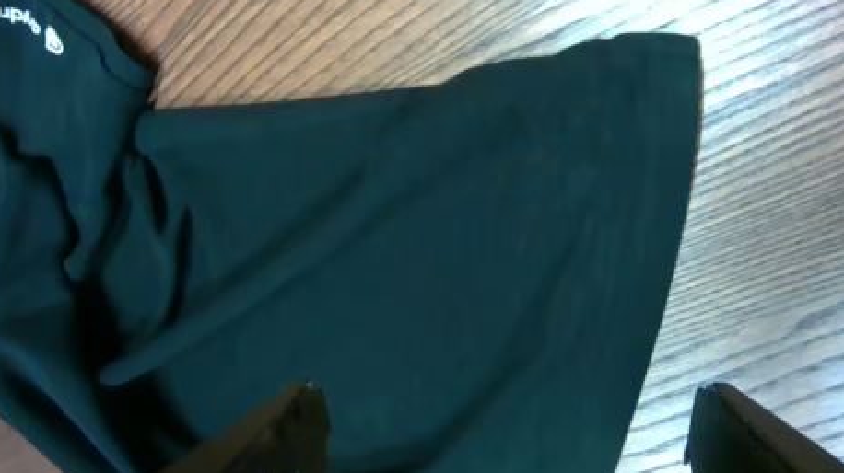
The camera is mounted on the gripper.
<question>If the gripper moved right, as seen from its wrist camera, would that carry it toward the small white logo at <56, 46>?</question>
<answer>No.</answer>
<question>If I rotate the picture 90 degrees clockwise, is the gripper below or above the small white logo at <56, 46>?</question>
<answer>Below.</answer>
